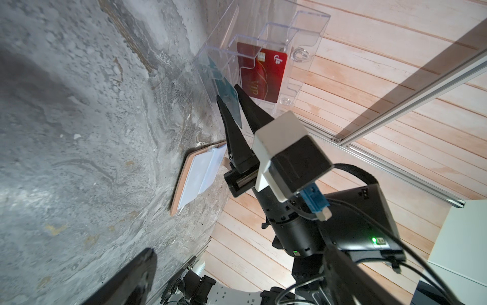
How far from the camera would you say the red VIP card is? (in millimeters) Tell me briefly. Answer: Around 205 millimeters.
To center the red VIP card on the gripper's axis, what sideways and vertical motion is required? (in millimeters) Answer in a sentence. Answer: The move is 30 millimeters to the right and 75 millimeters up.
